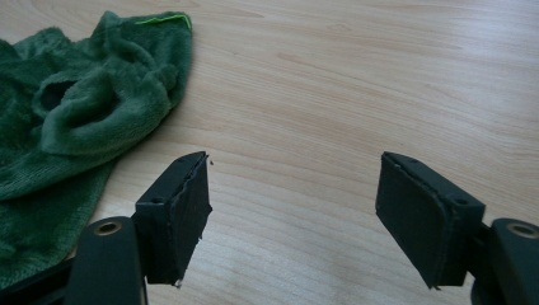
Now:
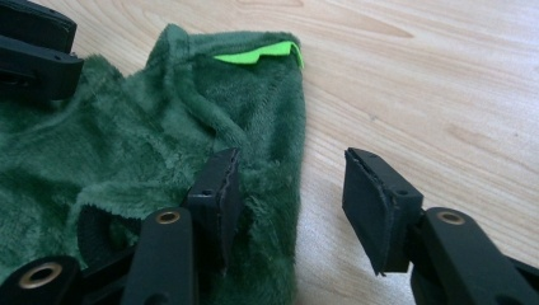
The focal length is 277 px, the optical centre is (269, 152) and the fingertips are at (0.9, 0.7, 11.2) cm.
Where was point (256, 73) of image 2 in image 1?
[158, 27]
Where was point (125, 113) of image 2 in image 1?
[74, 56]
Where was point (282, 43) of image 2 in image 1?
[177, 15]
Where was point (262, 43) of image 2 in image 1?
[165, 16]
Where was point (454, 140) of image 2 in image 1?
[279, 59]
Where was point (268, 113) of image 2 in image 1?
[166, 47]
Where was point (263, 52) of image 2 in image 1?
[164, 18]
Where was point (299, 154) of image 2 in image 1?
[186, 67]
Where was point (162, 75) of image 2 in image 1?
[101, 40]
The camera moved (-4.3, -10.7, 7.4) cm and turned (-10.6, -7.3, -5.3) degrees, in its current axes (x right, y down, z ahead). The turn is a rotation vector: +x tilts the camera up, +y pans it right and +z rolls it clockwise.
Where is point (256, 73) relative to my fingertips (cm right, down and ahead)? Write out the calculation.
In image 1: (158, 27)
Lens distortion: small
With the camera's turn undone = (158, 27) rotated by (10.6, 7.3, 5.3) degrees = (202, -43)
Parallax in y = -43 − 73 = -116 px
Pixels from centre = -43 − 152 = -195 px
Depth = (focal length × move down − pixels from centre × move ahead) ÷ parallax = (277 × (-10.7) − (-195) × 7.4) ÷ (-116) = (-2963.9 − (-1443)) ÷ (-116) = -1520.9 ÷ (-116) = 13.1 cm
Right of the camera = (x − centre x) × depth ÷ focal length = (256 − 269) × 13.1 ÷ 277 = -0.6 cm
Down from the camera = (y − centre y) × depth ÷ focal length = (73 − 152) × 13.1 ÷ 277 = -3.7 cm
Offset = (right, down, depth) − fingertips = (-0.6, -3.7, 13.1) − (0.9, 0.7, 11.2) = (-1.5, -4.4, 1.9) cm
Between the fingers? no
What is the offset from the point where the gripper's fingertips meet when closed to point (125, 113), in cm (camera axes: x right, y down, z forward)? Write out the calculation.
In image 1: (74, 56)
Lens distortion: small
With the camera's turn undone = (74, 56) rotated by (10.6, 7.3, 5.3) degrees = (120, -13)
Parallax in y = -13 − 113 = -126 px
Pixels from centre = -13 − 152 = -165 px
Depth = (focal length × move down − pixels from centre × move ahead) ÷ parallax = (277 × (-10.7) − (-165) × 7.4) ÷ (-126) = (-2963.9 − (-1221)) ÷ (-126) = -1742.9 ÷ (-126) = 13.8 cm
Right of the camera = (x − centre x) × depth ÷ focal length = (125 − 269) × 13.8 ÷ 277 = -7.2 cm
Down from the camera = (y − centre y) × depth ÷ focal length = (113 − 152) × 13.8 ÷ 277 = -1.9 cm
Offset = (right, down, depth) − fingertips = (-7.2, -1.9, 13.8) − (0.9, 0.7, 11.2) = (-8.1, -2.6, 2.6) cm
Between the fingers? no
